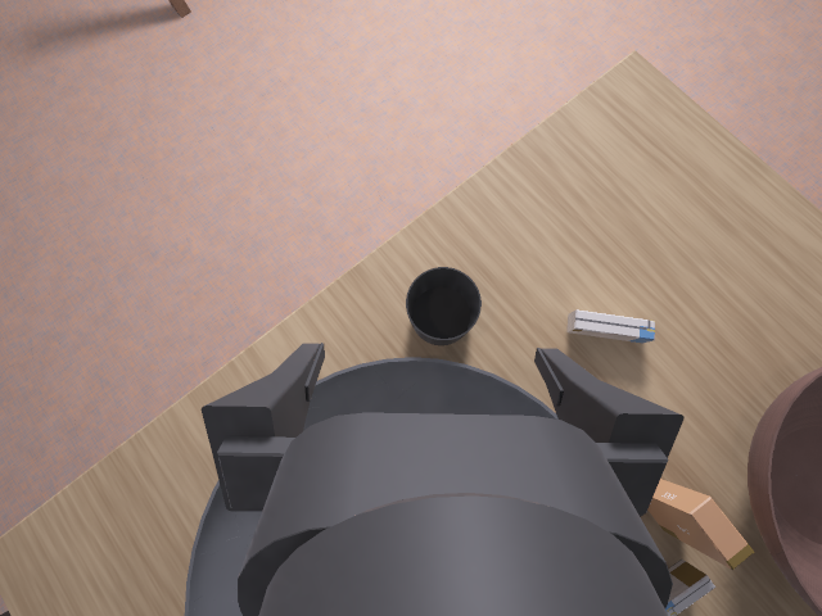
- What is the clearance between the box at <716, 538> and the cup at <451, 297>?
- 15.7 cm.
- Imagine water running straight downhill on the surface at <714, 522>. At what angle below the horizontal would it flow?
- 0°.
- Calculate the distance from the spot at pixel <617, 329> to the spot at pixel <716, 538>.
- 13.3 cm.
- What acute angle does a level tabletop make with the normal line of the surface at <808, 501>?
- 90°.
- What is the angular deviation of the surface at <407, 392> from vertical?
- 62°.
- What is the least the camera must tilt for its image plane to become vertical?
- 78°.
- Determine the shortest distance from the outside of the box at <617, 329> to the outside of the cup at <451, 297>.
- 7.3 cm.
